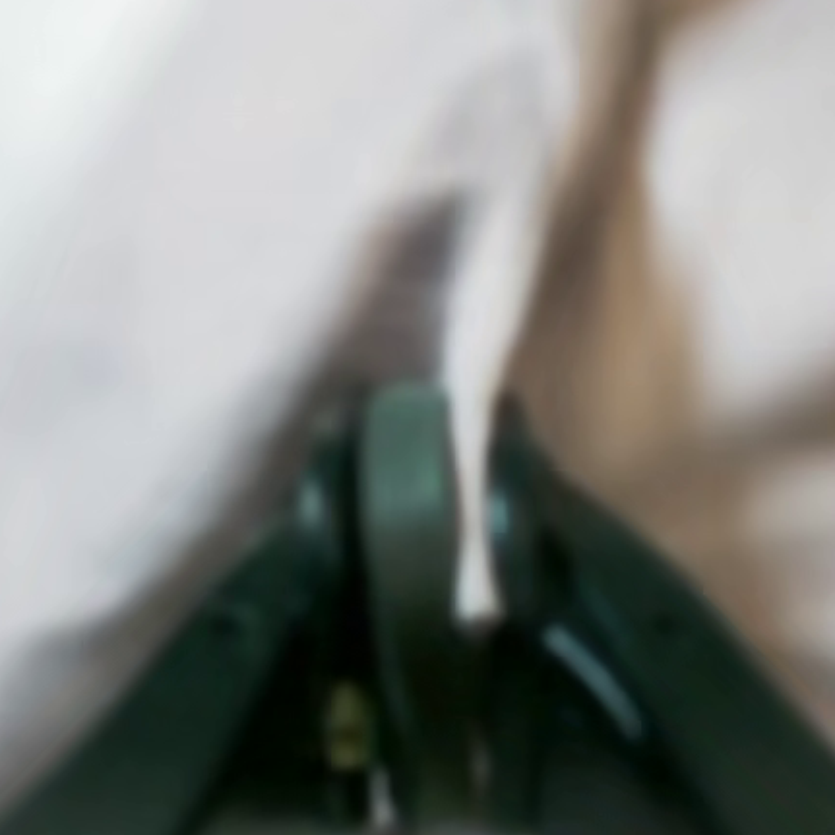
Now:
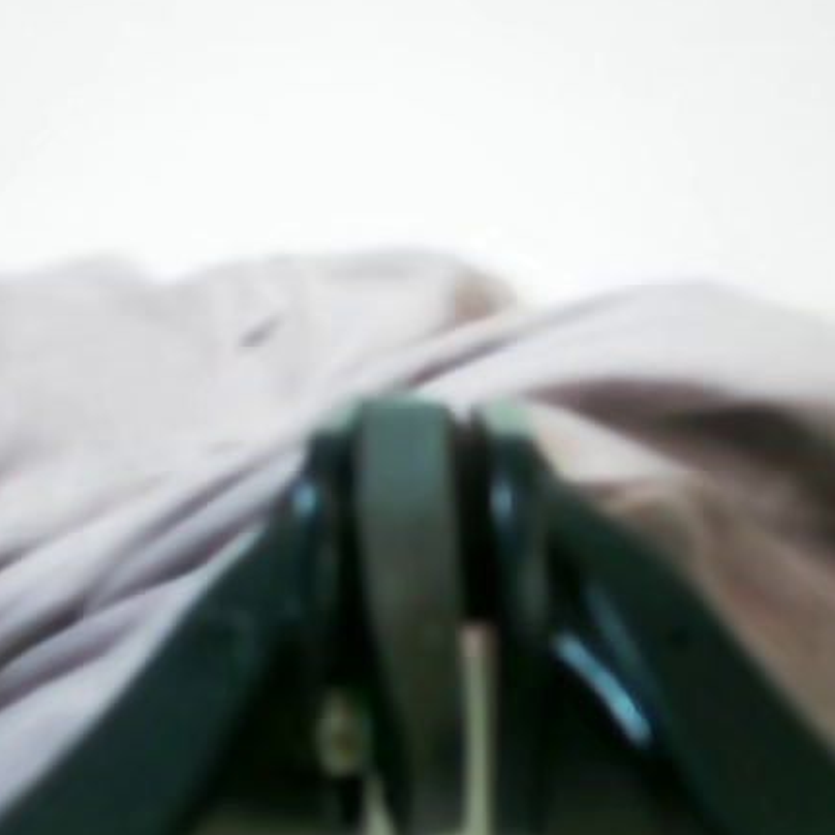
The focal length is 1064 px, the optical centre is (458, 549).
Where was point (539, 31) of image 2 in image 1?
out of view
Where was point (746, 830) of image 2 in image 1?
on the gripper
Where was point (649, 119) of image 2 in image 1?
out of view
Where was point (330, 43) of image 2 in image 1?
out of view
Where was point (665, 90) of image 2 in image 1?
out of view
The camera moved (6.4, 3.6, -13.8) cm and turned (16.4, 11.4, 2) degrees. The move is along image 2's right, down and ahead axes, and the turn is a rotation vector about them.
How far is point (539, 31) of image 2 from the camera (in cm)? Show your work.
Same point in image 1: out of view, so can't triangulate
Depth by eye ≈ 36.9 cm
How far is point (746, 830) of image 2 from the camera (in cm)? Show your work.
Same point in image 1: it moves with the camera, so can't triangulate
Depth by eye ≈ 6.3 cm
